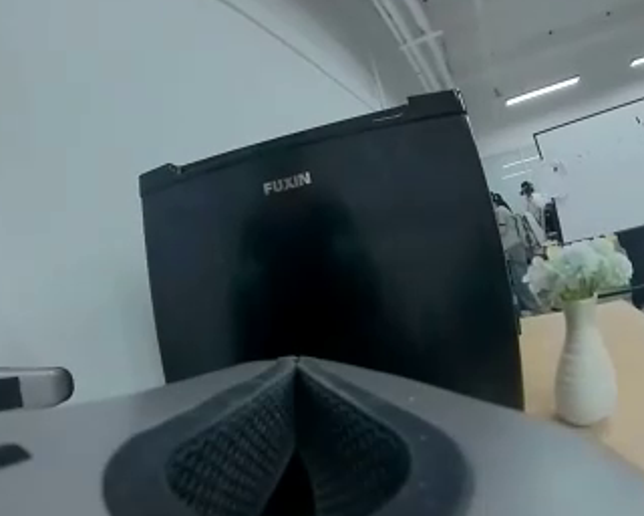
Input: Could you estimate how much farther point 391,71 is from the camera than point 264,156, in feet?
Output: 9.7
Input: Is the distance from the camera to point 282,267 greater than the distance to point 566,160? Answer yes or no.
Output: No.
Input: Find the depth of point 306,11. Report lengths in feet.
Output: 5.2
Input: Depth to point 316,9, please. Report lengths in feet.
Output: 5.7
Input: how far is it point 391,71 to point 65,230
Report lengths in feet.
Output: 12.6
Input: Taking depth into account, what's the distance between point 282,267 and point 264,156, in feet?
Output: 0.4
